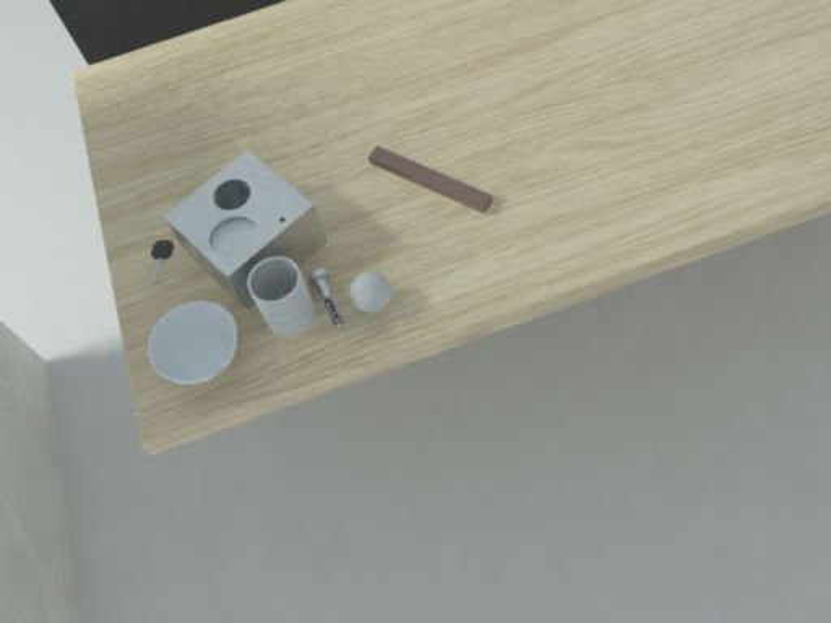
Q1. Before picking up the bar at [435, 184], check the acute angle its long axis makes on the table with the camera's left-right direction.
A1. 32 degrees

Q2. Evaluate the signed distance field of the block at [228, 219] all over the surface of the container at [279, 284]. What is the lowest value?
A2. 0.011 m

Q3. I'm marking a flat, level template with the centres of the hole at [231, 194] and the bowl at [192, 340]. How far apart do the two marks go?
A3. 0.156 m

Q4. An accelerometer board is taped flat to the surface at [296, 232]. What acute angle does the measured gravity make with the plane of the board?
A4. 1 degree

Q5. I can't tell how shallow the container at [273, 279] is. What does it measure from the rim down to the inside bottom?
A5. 0.068 m

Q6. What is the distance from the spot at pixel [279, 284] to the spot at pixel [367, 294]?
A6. 0.101 m

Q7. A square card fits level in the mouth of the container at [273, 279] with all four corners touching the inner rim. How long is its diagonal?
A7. 0.049 m

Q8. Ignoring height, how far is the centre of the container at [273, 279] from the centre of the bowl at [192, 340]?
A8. 0.100 m

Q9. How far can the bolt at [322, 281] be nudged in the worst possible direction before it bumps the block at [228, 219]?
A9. 0.027 m

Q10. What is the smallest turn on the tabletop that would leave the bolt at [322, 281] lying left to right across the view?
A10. 67 degrees

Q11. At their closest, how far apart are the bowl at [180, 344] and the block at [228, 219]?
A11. 0.020 m

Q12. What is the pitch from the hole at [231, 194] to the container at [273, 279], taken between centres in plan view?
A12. 0.121 m

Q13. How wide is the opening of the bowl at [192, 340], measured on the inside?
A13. 0.088 m

